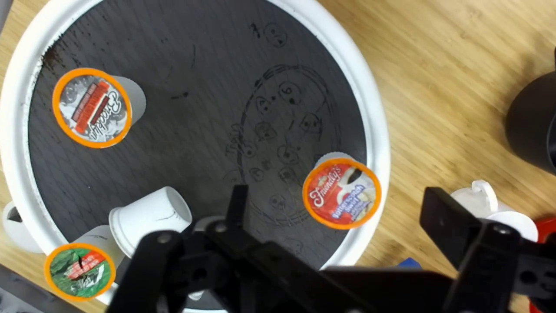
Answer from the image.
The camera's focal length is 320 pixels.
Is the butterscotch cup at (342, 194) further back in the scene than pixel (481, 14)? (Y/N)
N
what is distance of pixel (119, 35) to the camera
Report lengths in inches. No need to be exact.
9
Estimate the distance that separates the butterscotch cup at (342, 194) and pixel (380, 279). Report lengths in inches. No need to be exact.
5
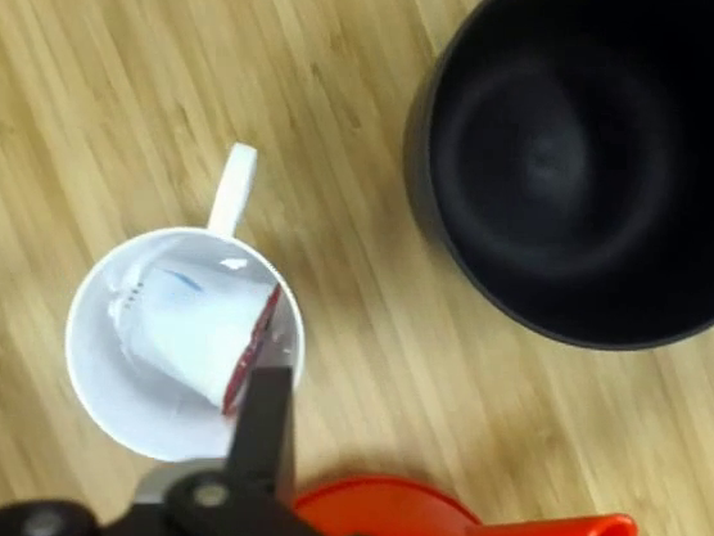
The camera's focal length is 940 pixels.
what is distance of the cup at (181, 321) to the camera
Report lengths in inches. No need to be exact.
13
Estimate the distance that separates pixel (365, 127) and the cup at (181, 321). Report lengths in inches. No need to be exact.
4
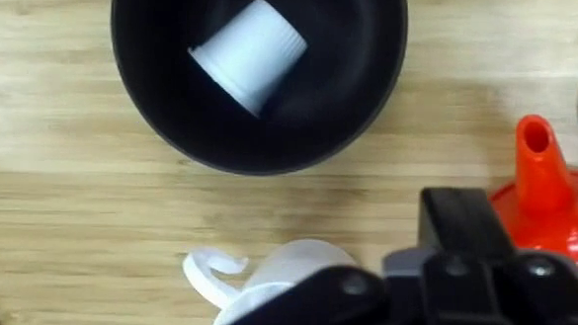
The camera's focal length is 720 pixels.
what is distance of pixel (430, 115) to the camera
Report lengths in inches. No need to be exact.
15
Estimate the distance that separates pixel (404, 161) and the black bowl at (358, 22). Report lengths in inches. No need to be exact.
3
